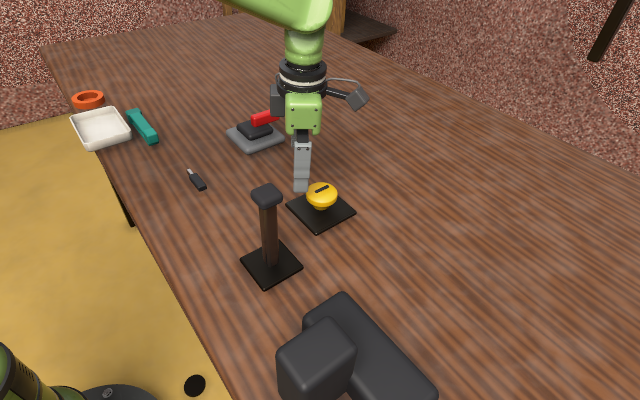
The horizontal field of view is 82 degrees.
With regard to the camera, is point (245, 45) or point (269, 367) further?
point (245, 45)

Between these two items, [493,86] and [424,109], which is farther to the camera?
[493,86]

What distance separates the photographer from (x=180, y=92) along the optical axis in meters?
0.919

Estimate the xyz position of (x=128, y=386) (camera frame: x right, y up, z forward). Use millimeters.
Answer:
(-550, -536, 1055)

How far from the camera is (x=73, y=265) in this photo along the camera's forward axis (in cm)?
140.8

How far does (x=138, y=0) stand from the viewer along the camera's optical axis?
211.0 cm

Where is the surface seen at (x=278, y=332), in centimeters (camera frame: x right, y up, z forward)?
(-5.2, -16.7, 46.2)

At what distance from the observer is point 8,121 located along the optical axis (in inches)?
80.69

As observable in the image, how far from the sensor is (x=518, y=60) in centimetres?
187.0

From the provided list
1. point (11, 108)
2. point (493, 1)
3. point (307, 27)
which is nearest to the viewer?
point (307, 27)

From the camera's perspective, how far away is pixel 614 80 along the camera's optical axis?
5.215ft

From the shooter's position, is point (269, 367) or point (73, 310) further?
point (73, 310)

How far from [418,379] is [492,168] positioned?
0.501 meters

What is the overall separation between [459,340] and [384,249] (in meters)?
0.165

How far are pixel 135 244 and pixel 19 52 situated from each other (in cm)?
131.8

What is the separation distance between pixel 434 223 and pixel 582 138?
5.306 feet

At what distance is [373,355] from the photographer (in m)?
0.400

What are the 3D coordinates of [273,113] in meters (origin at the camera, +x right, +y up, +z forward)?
(-0.066, 0.122, 0.518)

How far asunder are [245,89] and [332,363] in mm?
776

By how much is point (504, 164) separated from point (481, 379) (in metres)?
0.469

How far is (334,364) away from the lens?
13.25 inches

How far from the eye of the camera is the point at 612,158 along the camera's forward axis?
170.9 centimetres

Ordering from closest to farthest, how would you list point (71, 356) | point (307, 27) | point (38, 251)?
1. point (307, 27)
2. point (71, 356)
3. point (38, 251)
